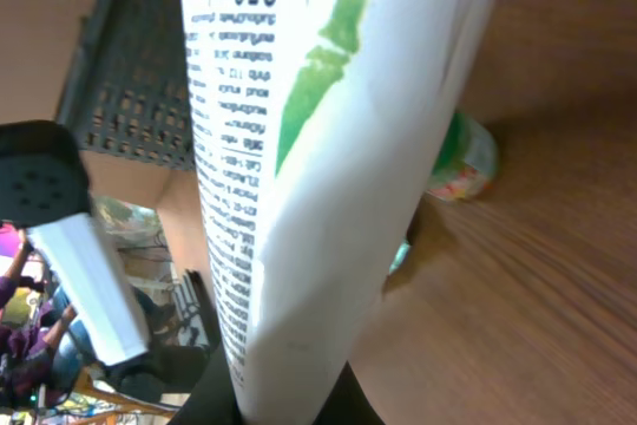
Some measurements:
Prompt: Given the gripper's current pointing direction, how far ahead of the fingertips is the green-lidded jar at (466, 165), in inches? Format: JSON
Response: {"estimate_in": 7.9}

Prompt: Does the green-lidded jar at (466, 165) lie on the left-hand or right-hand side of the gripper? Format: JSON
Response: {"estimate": "right"}

